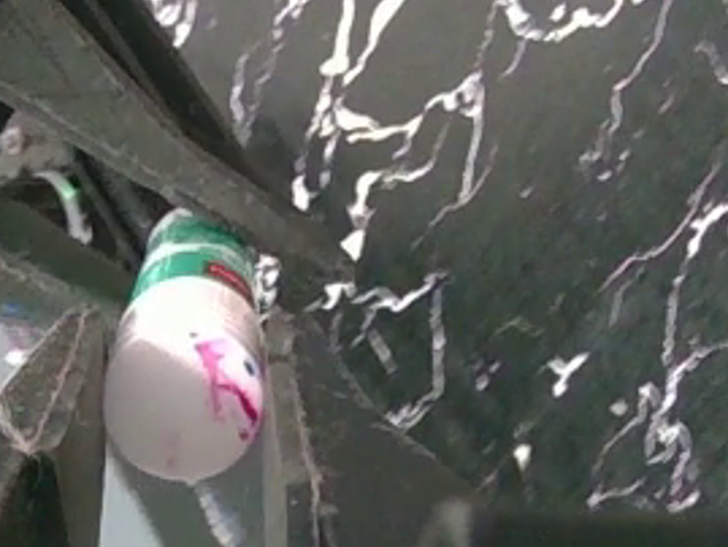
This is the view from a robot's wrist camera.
camera to the surface at (207,291) distance pls
In mm, please.
Answer:
154
camera to the surface at (47,537) distance pls
In mm, please.
Answer:
99
camera to the surface at (74,385) distance pls
In mm, please.
Answer:
116
camera to the surface at (548,41) distance pls
In mm, please.
Answer:
343
camera to the surface at (607,255) distance pls
In mm, please.
Answer:
340
camera to the surface at (545,177) distance pls
In mm, please.
Answer:
353
